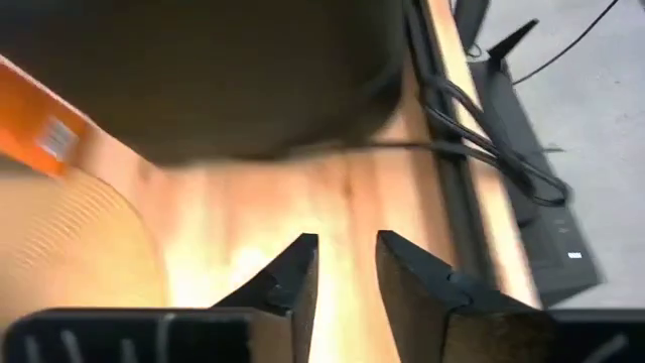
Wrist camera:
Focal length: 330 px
Prompt: camera to the spot at (520, 66) distance pls
Give it in metres.
Response: 1.159

Prompt: Say the depth of the spot at (338, 165). Give it in metres.
Response: 0.259

Prompt: is the camera less than 0.6 m away from the spot at (593, 216)
(yes/no)
Response: No

Prompt: Where along the depth axis is the spot at (363, 179), counting from the camera in metres?
Response: 0.251

